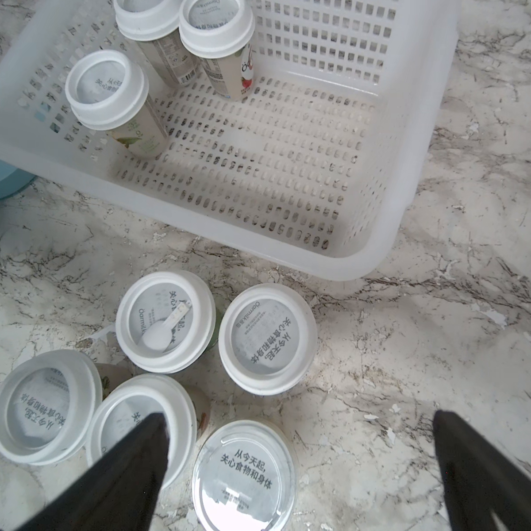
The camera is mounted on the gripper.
When the yogurt cup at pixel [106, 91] is dragged toward the photo's centre, which side of it leads, right or left?
right

Suppose I mirror this picture across its horizontal axis. Would the yogurt cup then appear on the left or right?
left

